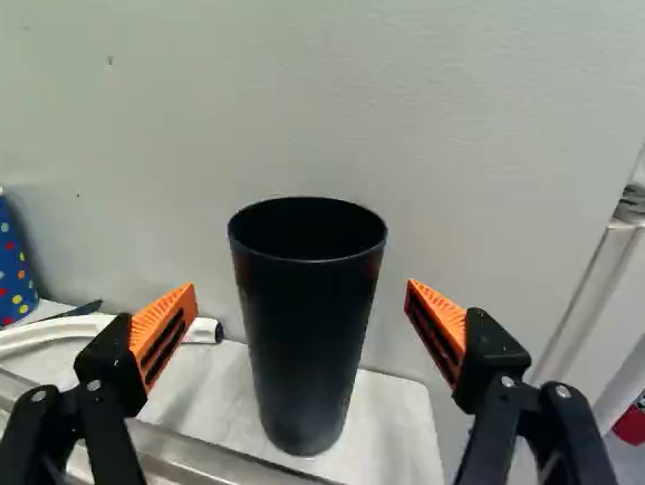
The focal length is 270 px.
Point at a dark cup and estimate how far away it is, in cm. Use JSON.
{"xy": [306, 253], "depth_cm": 19.0}
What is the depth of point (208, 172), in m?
0.216
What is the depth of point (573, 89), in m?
0.141
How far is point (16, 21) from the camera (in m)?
0.207
